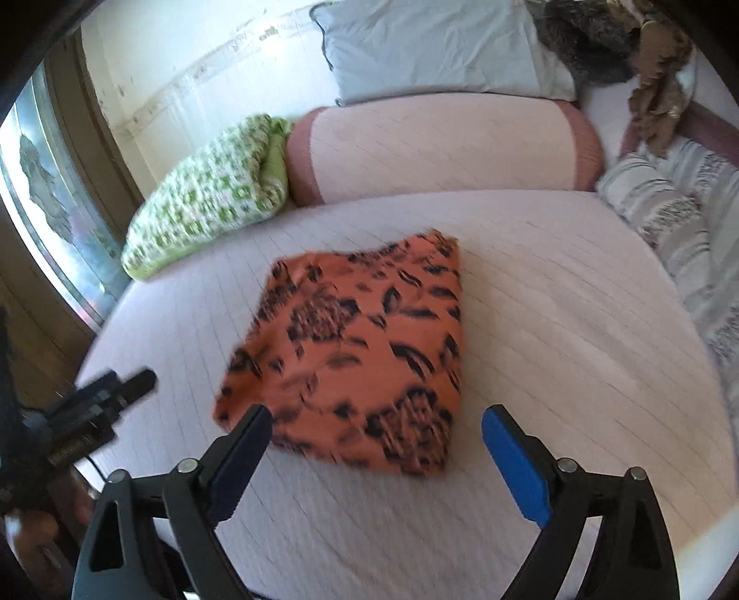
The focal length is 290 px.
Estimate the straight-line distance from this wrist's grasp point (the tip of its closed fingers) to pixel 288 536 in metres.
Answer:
0.18

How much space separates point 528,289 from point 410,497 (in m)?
0.29

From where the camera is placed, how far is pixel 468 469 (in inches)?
8.34

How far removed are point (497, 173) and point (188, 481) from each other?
69.2cm

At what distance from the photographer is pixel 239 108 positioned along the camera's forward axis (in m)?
0.73

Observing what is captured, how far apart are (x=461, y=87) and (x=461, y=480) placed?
788 mm

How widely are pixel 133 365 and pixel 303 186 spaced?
569mm

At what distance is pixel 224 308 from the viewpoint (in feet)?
1.43

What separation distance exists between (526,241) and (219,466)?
18.65 inches

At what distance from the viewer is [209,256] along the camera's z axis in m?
0.59

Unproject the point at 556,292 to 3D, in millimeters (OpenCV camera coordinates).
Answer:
(243, -42, 319)

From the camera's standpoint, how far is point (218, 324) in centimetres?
40.9

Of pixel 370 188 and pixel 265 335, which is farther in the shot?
pixel 370 188

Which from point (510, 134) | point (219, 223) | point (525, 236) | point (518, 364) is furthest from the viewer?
point (219, 223)

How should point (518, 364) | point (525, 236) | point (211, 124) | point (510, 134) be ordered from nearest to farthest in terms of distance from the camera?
point (518, 364), point (525, 236), point (510, 134), point (211, 124)

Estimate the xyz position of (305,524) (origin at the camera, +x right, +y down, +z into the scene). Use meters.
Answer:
(-0.059, 0.177, 0.202)

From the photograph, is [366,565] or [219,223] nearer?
[366,565]

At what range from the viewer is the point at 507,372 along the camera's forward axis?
0.27 meters

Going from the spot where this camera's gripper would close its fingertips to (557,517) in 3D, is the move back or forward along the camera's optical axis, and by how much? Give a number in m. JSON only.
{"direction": "back", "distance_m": 0.081}

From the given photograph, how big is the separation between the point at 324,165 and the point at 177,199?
0.39 m

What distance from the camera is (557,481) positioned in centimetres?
6.3

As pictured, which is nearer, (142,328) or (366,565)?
(366,565)

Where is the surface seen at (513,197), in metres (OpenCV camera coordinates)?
(0.294, -0.263, 0.498)

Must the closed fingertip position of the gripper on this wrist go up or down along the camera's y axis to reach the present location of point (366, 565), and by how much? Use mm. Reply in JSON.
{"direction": "down", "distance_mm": 160}

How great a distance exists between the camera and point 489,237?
42.1 centimetres

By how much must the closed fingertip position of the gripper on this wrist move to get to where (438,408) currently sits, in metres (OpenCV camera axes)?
(0.051, 0.030, 0.083)

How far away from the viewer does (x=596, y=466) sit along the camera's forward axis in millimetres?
178
